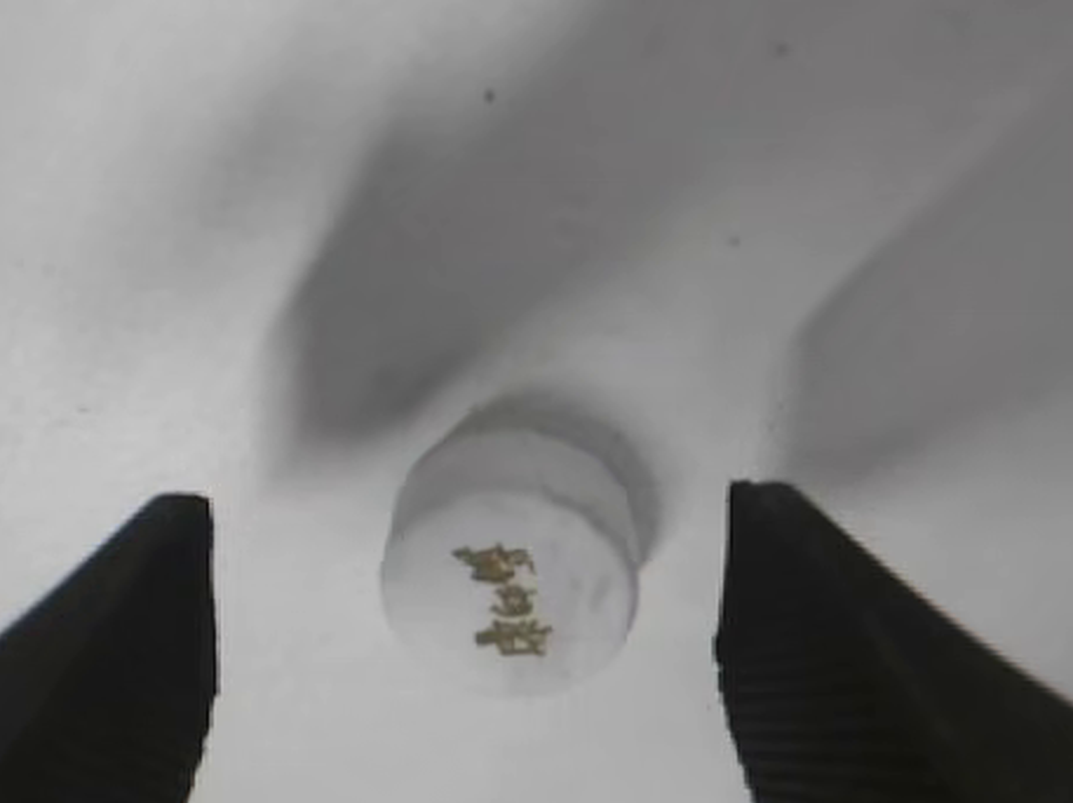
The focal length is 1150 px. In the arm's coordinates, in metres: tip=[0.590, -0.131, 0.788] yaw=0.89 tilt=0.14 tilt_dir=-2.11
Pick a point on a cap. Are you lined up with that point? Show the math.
Cap: at (510, 578)
Going straight down, the gripper lands at: (471, 570)
Error right in the picture ≈ 0.004 m
Error up in the picture ≈ 0.000 m
Picture right, in the arm's axes = (cos(yaw), sin(yaw)) = (cos(0.89), sin(0.89)) = (0.629, 0.777)
Picture up, in the arm's axes = (-sin(yaw), cos(yaw)) = (-0.777, 0.629)
Move = error right · picture right + error up · picture up = 0.004 · (0.629, 0.777) + 0.000 · (-0.777, 0.629) = (0.003, 0.003) m
Goal = tip + move = (0.590, -0.131) + (0.003, 0.003) = (0.593, -0.128) m
Length of the move = √(0.003² + 0.003²) = 0.004 m
Lined up (within 0.02 m)? 0.004 < 0.02, so yes
